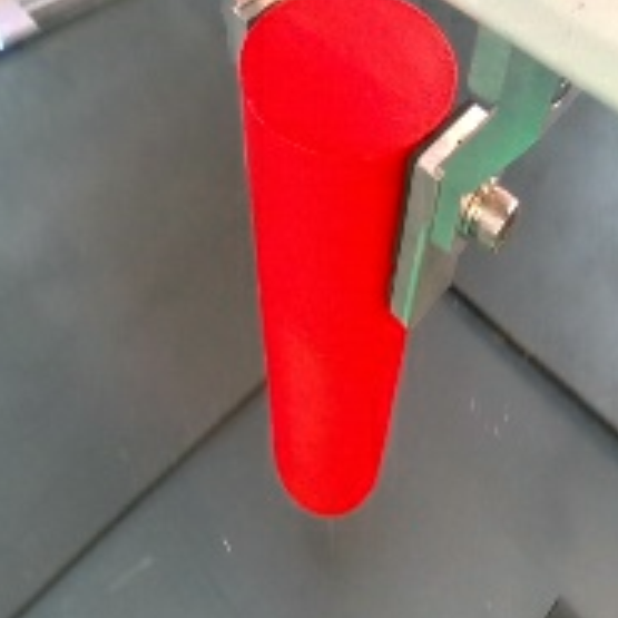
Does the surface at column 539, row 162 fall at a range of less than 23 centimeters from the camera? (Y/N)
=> N
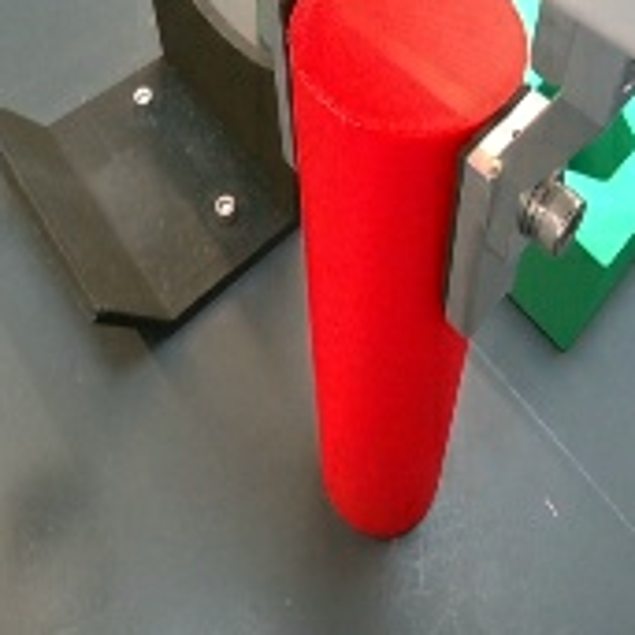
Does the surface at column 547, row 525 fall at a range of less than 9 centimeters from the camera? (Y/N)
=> N
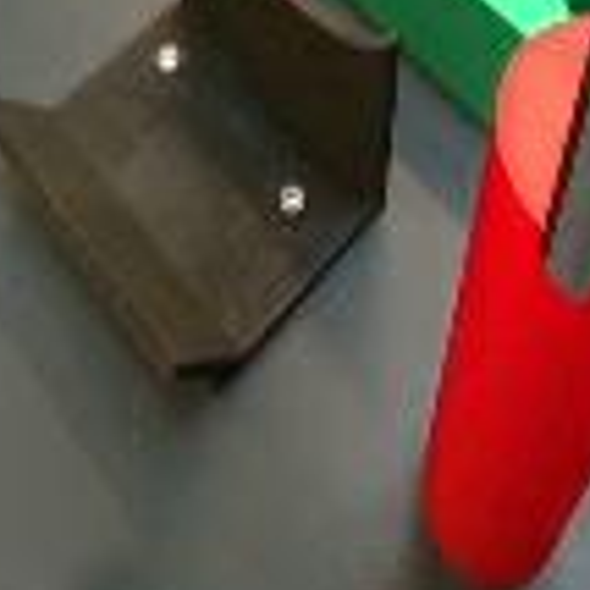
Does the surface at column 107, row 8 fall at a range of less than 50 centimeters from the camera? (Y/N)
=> Y
